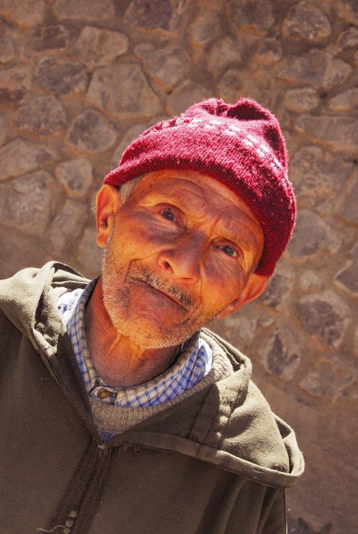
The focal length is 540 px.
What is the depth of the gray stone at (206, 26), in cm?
328.3
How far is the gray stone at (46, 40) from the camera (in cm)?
334.6
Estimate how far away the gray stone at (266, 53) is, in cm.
320.9
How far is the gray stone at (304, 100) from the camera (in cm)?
316.0
